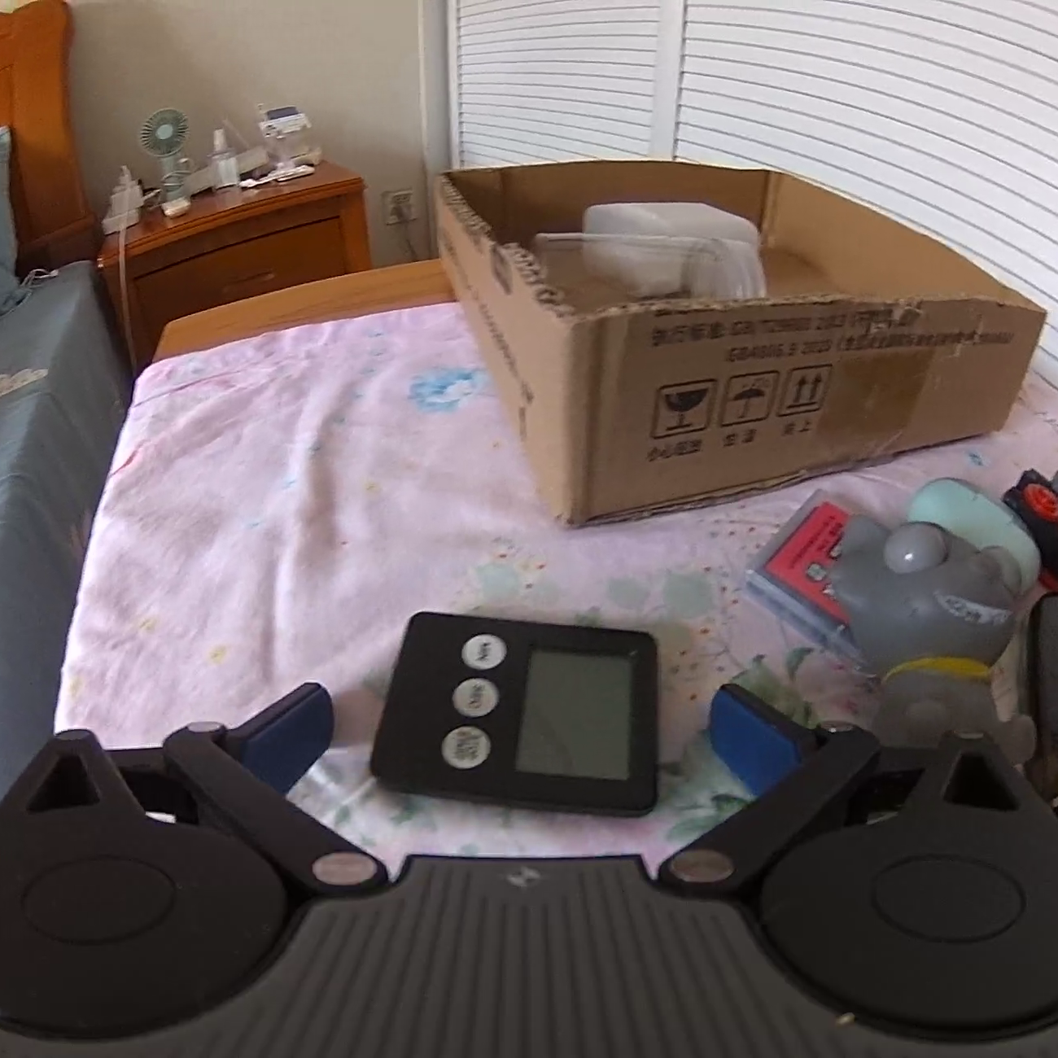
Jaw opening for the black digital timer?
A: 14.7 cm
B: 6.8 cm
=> B
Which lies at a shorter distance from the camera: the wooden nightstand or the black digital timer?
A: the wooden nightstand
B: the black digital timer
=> B
